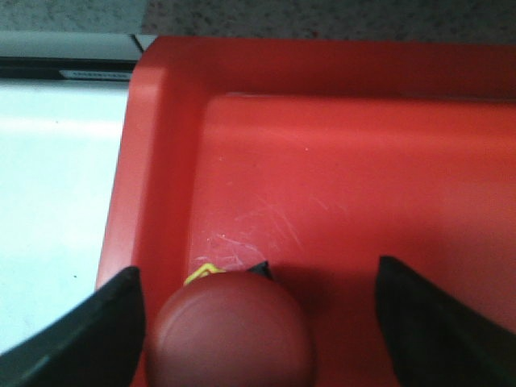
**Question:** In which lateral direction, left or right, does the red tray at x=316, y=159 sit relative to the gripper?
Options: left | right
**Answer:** right

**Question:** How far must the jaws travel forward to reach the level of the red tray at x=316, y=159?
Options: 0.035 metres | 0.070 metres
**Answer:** 0.070 metres

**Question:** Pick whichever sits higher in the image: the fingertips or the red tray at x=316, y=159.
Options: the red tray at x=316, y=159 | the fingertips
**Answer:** the red tray at x=316, y=159

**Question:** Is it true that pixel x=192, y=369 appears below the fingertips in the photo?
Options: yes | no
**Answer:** yes

